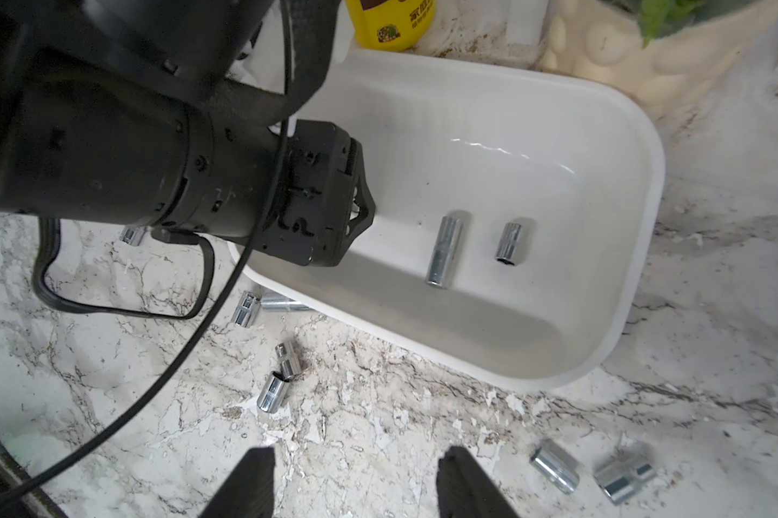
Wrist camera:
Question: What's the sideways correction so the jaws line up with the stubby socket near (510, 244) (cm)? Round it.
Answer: 11 right

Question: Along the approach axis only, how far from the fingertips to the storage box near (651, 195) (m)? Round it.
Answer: 0.11

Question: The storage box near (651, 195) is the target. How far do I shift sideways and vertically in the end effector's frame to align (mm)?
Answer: 150 right / 36 up

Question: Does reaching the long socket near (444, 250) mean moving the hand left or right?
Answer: right

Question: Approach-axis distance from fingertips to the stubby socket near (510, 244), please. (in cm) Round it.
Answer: 16

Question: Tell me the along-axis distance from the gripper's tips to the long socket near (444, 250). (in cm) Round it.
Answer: 17

